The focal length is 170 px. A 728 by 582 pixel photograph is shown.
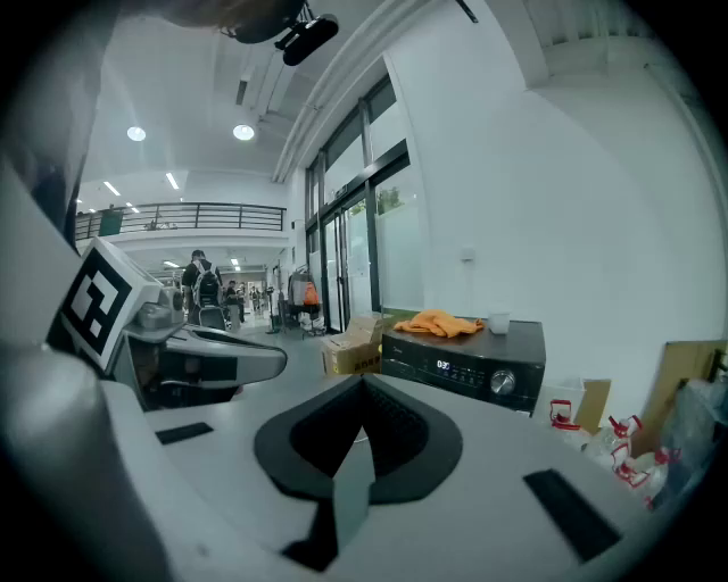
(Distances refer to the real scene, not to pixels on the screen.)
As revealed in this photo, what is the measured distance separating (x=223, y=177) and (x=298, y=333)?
4753 mm

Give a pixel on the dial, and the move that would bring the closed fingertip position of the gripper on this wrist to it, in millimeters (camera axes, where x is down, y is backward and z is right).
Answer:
(503, 384), offset (195, -234, 374)

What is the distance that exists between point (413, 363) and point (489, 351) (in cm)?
26.8

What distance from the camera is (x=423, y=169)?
1.301 m

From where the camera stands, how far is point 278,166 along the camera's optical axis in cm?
393.2

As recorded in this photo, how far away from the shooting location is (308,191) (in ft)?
14.462

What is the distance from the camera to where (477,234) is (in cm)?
103.3

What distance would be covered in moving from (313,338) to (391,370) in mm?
3052

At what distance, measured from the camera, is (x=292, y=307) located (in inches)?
147.18

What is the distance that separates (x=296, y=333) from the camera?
148.36 inches

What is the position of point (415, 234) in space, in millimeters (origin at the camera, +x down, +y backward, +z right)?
(-610, -1809, 588)

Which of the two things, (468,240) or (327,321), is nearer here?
(468,240)

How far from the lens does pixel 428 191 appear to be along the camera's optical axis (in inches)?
51.25

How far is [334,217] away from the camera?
10.480ft

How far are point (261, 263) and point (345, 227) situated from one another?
10.159 ft

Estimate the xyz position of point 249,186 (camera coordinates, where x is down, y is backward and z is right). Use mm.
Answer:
(-2958, -3986, -3239)

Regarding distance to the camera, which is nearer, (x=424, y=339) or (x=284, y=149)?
(x=424, y=339)

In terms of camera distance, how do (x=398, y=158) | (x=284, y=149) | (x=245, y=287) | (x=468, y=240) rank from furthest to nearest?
(x=245, y=287), (x=284, y=149), (x=398, y=158), (x=468, y=240)
